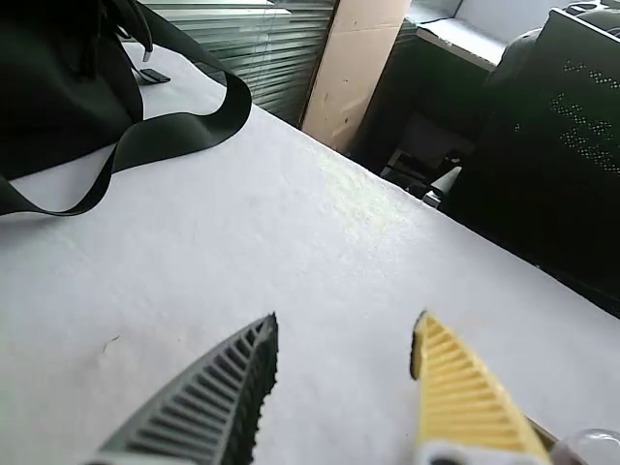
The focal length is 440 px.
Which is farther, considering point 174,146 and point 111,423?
point 174,146

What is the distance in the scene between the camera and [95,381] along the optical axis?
0.198m

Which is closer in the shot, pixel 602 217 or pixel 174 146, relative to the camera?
pixel 174 146

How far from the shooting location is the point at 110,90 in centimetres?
29.9

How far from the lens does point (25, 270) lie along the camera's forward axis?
219mm

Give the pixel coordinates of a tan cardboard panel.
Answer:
(353,68)

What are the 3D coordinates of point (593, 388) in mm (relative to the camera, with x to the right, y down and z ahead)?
(204, 113, 308)

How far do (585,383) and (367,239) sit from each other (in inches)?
7.17

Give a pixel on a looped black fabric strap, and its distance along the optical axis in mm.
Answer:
[164, 137], 306 mm

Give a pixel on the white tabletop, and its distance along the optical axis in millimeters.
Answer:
(290,223), 305 millimeters

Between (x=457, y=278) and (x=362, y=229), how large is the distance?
80mm

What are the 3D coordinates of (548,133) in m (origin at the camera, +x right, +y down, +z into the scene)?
(0.246, -0.095, 0.442)

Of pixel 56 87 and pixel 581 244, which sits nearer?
pixel 56 87

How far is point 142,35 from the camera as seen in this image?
301 mm

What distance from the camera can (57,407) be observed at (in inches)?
7.33

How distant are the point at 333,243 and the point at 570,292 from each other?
215mm

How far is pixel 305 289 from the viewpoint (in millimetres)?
273

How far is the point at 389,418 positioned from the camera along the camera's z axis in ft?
0.782

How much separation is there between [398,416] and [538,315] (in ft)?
0.531

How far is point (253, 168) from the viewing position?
0.328 m
